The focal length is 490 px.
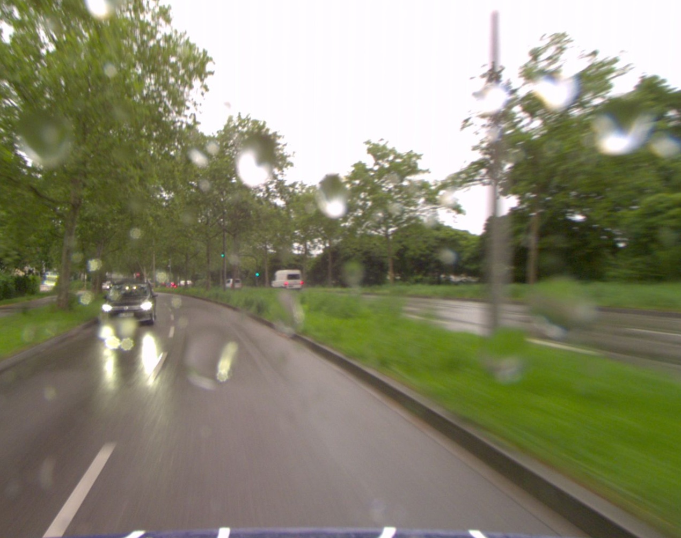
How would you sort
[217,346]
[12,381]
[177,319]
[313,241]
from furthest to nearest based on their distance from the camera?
1. [313,241]
2. [177,319]
3. [217,346]
4. [12,381]

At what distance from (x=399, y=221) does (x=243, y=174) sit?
40.2 feet

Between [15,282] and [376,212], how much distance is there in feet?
118

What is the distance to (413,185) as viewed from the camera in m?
40.7

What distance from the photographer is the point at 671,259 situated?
2836 centimetres

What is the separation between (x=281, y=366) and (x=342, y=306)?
544 cm

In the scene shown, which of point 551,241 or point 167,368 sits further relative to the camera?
point 551,241

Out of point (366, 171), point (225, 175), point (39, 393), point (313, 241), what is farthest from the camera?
point (313, 241)

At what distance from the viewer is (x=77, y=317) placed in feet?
57.0

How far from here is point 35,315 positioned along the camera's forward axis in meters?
18.9

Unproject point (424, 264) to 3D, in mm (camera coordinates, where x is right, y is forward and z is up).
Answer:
(7234, 49983, 363)

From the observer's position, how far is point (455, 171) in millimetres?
28853

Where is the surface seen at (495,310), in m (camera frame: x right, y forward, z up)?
(1.82, 6.82, -0.54)

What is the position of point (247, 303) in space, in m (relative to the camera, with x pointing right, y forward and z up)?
(-4.26, 21.24, -1.53)

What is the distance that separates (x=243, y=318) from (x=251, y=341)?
6826mm

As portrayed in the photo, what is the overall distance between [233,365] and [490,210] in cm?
505

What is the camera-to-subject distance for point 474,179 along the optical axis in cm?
2667

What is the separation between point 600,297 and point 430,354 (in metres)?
14.7

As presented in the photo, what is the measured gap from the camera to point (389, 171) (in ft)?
129

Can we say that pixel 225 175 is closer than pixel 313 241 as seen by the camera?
Yes

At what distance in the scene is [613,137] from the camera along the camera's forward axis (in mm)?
22004

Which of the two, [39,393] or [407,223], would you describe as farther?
[407,223]

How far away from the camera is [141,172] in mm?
17567
